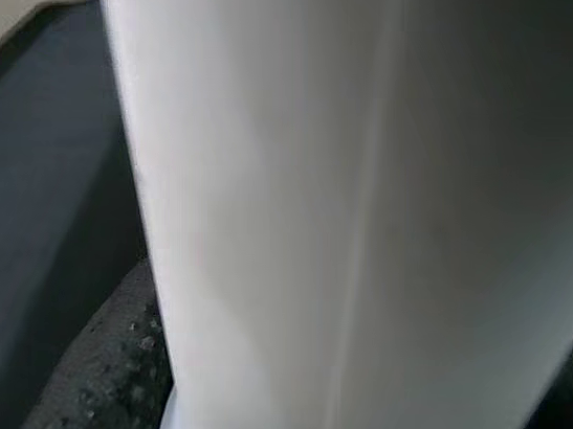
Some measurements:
How far apart, point to point, are the surface at (272, 320) and the surface at (356, 72)? (in centimetres) 3.6
Length of the straight line joining the surface at (356, 339) and the surface at (85, 243)? (in centimetres) 14.5
quick q: the surface at (356, 339) under 3.9 centimetres from the cam? Yes or no? No
Which of the surface at (272, 320) and the surface at (1, 58) is at the front, depth-wise? surface at (272, 320)
Guess how far the surface at (394, 373) is from the lens. (in centimetres) 6.4
Using depth, how far is the surface at (394, 373) from the surface at (95, 243)? (in centimetres) 14.5
Work out how far the surface at (356, 72) is from the camera's viewpoint. (in centimetres) 4.8
